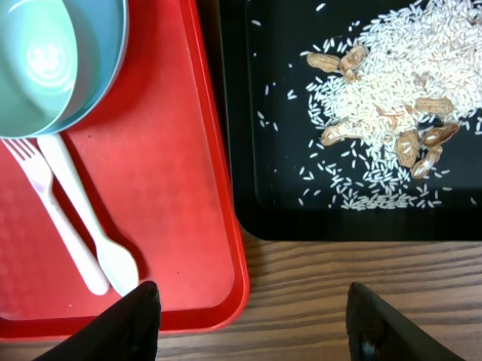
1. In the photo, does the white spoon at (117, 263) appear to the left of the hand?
Yes.
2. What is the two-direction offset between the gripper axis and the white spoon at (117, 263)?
Left: 118 millimeters, then down: 117 millimeters.
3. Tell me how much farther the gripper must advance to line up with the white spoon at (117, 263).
About 157 millimeters.
